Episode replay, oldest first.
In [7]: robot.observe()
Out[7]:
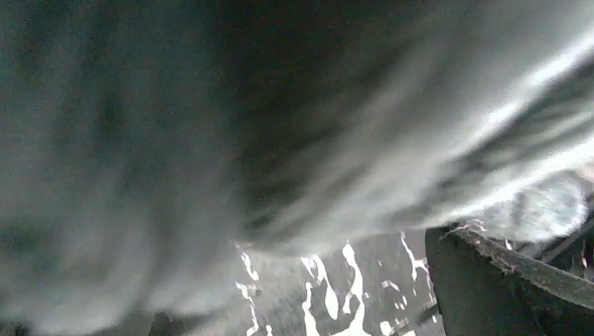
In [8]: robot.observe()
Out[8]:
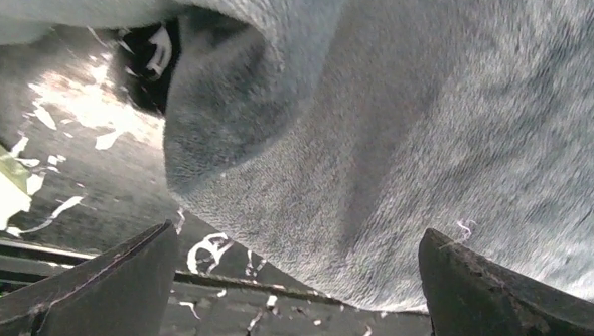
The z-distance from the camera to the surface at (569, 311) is 72 mm.
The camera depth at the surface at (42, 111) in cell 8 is 227 mm.
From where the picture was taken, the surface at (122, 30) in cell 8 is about 224 mm away.
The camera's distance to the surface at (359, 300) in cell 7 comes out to 229 mm.
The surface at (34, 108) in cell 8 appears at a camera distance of 224 mm.
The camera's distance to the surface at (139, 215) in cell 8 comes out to 282 mm.
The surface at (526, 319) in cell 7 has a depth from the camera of 82 mm.
